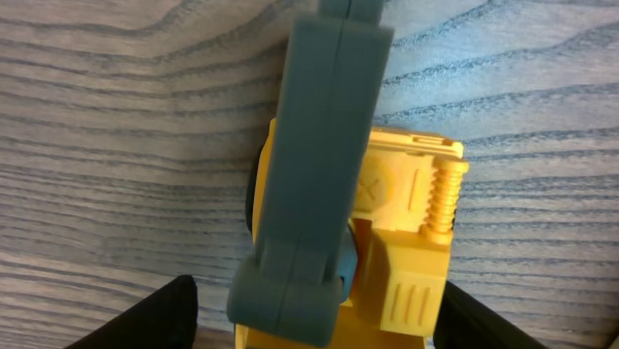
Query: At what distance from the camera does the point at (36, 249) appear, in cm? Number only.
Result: 14.5
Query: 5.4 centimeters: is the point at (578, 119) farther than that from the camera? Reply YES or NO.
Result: YES
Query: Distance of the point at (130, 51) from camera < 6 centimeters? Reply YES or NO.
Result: NO
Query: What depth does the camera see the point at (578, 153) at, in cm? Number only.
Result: 11.7
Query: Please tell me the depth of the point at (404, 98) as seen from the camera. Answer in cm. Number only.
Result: 11.8
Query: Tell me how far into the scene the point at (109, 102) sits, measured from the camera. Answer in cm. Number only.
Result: 12.8
